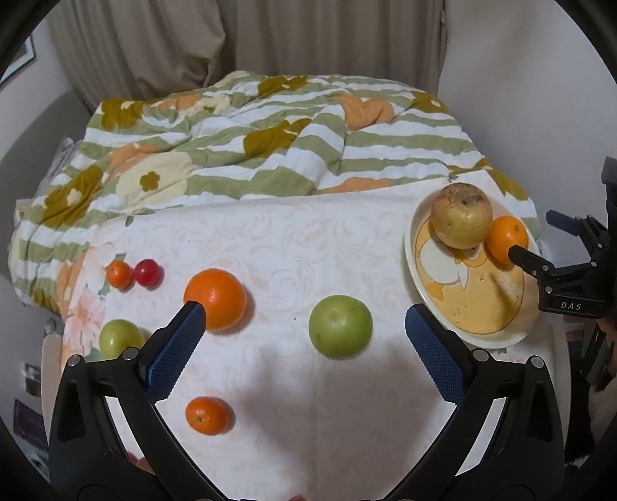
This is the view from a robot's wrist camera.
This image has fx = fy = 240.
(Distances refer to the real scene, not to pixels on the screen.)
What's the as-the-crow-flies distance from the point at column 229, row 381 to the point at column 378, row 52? 144.0 centimeters.
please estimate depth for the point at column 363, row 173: 56.3 centimeters.
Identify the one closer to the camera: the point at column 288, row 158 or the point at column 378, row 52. The point at column 288, row 158.
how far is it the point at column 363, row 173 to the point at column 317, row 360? 47.7 centimeters.
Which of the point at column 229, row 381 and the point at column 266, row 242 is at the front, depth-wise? The point at column 229, row 381.
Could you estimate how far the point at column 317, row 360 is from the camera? 18.7 centimeters.
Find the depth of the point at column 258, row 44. 90.2 centimeters.
